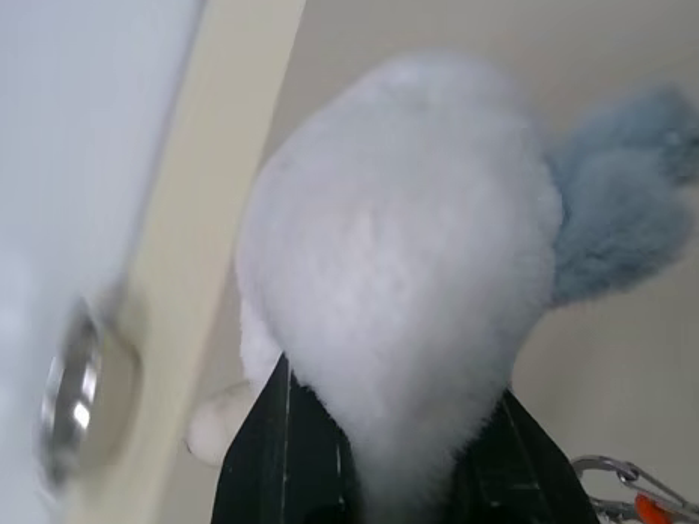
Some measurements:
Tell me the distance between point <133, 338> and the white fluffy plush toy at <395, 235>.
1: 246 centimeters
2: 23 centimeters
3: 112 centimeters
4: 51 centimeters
4
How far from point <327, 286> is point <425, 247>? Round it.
1 centimeter.
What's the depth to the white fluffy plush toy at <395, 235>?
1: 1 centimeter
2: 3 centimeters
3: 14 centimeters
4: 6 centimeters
4
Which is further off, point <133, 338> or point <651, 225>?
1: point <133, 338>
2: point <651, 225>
1
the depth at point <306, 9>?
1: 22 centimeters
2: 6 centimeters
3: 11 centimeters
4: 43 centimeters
4
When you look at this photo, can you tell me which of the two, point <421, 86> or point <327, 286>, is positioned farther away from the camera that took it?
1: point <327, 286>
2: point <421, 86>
2
